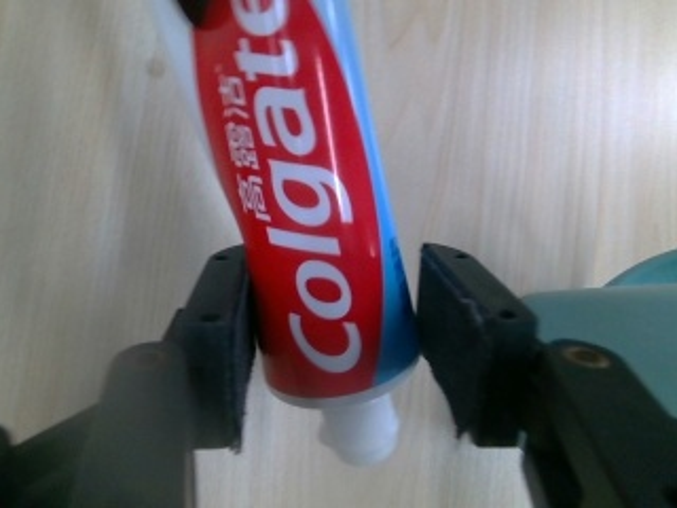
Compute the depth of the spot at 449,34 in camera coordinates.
The spot at 449,34 sits about 20.2 cm away.

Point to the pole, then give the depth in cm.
I can't see the pole here.

